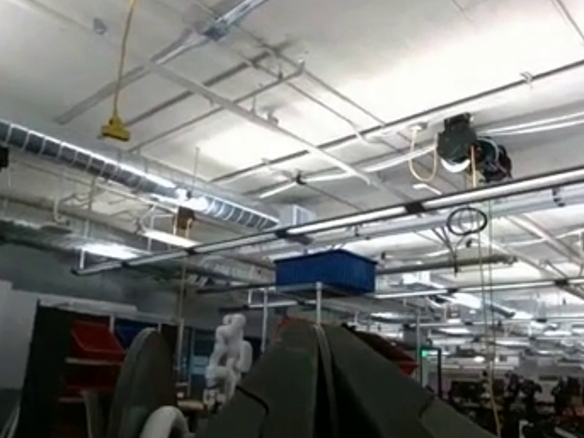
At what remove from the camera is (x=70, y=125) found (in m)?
4.055

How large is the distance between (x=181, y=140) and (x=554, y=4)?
106.11 inches

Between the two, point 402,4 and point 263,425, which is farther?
point 402,4

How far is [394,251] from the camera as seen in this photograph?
5260mm

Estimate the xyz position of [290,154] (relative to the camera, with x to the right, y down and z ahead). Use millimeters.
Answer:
(-22, -520, 4517)

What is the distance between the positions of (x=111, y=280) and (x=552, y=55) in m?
4.352

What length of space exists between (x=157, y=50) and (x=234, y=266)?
2.755 meters

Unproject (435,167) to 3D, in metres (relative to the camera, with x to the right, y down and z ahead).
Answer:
(1.110, -0.394, 4.388)

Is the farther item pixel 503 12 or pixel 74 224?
pixel 74 224

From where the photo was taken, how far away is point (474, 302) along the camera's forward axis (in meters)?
5.316

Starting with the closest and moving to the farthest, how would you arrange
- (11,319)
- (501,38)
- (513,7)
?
(513,7)
(501,38)
(11,319)

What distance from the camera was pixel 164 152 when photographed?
14.980ft

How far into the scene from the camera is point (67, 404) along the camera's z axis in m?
4.172

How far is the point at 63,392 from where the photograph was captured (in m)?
4.201

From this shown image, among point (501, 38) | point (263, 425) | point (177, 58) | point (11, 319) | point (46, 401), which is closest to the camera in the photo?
point (263, 425)

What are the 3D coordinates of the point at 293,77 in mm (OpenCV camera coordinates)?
(4, -888, 3537)

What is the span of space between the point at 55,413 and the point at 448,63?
12.397 ft

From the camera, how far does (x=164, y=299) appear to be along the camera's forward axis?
5731 millimetres

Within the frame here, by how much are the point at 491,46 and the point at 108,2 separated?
2118mm

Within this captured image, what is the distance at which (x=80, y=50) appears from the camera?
328.9cm

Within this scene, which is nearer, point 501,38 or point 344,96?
point 501,38

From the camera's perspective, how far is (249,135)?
426.6cm

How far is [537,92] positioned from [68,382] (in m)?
4.004
